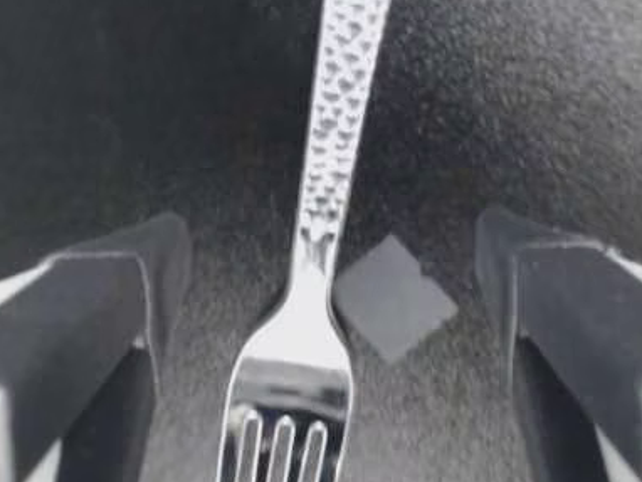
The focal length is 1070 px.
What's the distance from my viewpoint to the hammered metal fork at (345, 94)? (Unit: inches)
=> 8 inches
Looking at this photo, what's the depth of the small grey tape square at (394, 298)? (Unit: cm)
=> 21 centimetres
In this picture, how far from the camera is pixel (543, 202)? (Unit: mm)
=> 207 millimetres
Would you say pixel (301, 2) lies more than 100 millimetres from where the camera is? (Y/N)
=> Y
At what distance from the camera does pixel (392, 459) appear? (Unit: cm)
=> 22 centimetres
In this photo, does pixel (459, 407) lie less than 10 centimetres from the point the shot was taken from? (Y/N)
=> N
